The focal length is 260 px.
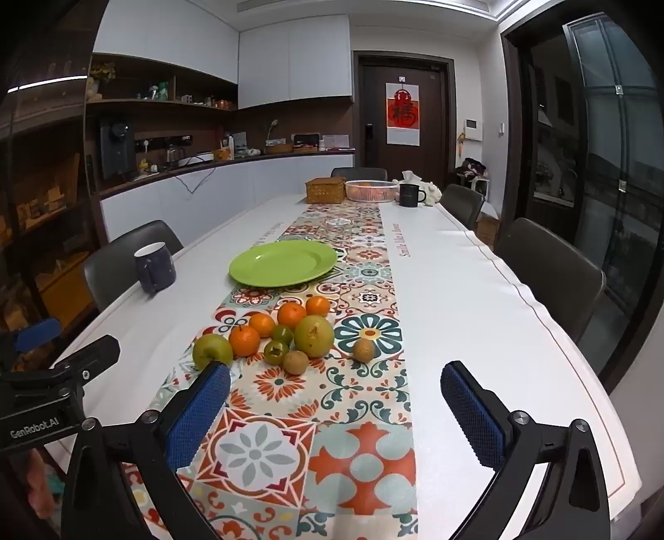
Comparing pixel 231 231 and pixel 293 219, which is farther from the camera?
pixel 293 219

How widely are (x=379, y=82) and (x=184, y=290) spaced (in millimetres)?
2589

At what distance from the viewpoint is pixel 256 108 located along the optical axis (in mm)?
1851

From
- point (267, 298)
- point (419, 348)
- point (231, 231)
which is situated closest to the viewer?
point (419, 348)

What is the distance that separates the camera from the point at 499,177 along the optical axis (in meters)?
1.660

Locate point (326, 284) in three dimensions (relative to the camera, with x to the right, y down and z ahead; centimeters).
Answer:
(-1.6, -0.3, 45.3)

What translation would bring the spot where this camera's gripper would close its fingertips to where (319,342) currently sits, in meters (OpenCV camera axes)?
(-0.019, 0.025, 0.148)

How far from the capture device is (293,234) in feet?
2.337

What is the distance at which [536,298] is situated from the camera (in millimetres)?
406

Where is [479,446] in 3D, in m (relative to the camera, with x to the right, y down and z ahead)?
(0.050, 0.056, 0.066)

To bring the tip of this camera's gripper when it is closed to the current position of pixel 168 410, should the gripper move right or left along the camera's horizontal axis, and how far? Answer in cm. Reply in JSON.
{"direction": "left", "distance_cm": 5.7}

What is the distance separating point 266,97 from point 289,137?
1.612 ft

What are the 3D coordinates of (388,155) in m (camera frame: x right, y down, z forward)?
(0.521, -1.302, 2.275)

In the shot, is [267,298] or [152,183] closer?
[267,298]

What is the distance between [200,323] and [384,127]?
250.1 cm

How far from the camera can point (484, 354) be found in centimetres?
28.6

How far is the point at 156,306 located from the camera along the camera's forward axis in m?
0.399

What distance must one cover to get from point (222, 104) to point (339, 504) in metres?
2.611

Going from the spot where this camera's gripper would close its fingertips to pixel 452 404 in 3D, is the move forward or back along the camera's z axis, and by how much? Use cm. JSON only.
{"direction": "back", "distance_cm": 3.7}

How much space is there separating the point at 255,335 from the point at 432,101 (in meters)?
2.714

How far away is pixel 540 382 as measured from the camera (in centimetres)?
22.9

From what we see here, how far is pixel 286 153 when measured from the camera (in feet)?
6.608

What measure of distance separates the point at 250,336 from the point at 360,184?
3.651 ft

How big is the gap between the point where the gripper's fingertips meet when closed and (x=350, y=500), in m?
0.135

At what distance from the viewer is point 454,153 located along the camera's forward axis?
201.1 cm

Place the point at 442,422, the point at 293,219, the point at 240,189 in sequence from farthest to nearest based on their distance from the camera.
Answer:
the point at 240,189
the point at 293,219
the point at 442,422

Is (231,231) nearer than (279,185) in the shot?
Yes
